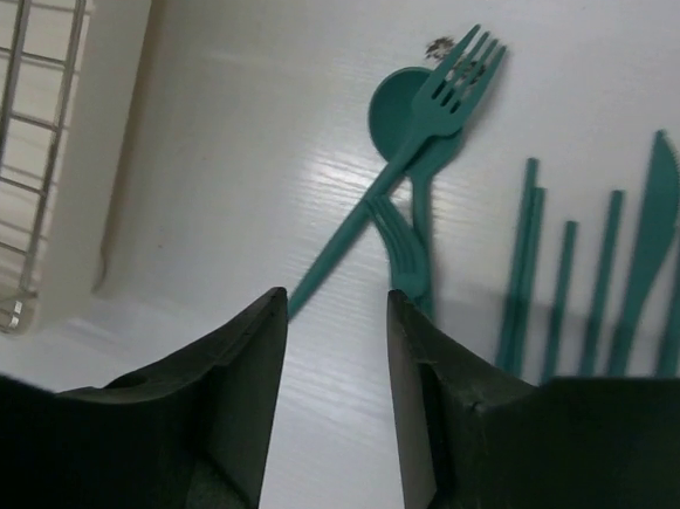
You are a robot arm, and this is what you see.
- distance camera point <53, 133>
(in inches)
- Its depth is about 8.2 inches.
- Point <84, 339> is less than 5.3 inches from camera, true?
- No.
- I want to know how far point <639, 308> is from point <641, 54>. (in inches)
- Just about 4.0 inches.
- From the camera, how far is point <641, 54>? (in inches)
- 6.9 inches from the camera.
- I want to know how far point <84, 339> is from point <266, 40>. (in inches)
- Looks like 7.9 inches.
